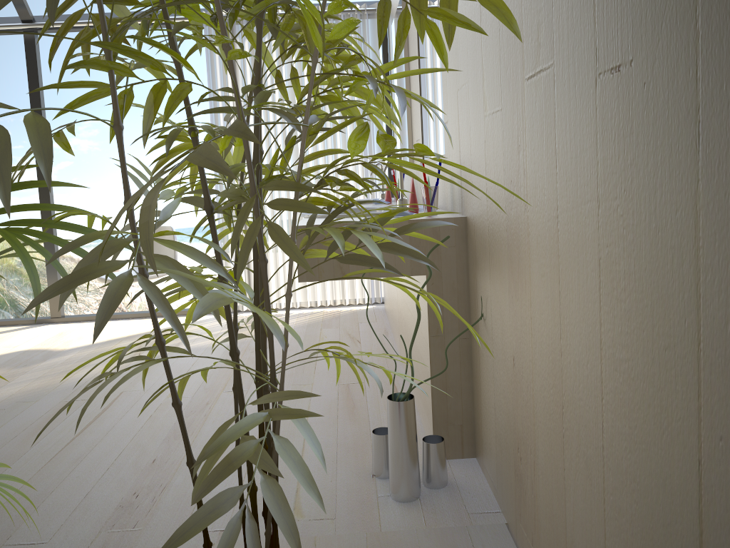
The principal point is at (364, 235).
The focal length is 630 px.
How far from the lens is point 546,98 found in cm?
115

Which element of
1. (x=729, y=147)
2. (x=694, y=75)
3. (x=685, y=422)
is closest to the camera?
(x=729, y=147)

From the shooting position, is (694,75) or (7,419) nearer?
(694,75)

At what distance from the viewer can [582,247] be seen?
101cm

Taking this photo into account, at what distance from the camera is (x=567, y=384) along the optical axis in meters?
1.12

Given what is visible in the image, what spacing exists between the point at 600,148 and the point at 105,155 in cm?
1444

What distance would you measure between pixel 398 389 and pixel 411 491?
96 cm

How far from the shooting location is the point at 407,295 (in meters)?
2.63

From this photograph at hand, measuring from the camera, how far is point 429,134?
2703 mm

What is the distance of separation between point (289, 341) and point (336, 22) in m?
2.20

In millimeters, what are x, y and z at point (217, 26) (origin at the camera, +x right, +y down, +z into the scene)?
(-203, -289, 869)

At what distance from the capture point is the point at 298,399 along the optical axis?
2654 millimetres

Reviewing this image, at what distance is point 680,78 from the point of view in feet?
2.28

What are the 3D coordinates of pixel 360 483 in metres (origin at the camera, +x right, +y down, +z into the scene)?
(-0.01, 0.74, 1.89)

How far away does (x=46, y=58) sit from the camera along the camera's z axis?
43.6 feet

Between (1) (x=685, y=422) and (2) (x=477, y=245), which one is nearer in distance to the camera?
(1) (x=685, y=422)

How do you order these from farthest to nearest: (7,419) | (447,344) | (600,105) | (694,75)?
1. (7,419)
2. (447,344)
3. (600,105)
4. (694,75)

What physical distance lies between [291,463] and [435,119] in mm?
2017

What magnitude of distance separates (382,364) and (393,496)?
1331 millimetres

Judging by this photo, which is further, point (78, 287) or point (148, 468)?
point (78, 287)

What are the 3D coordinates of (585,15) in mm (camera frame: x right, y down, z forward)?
(331, -331, 947)

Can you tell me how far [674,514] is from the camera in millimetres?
761

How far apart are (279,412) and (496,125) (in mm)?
1023
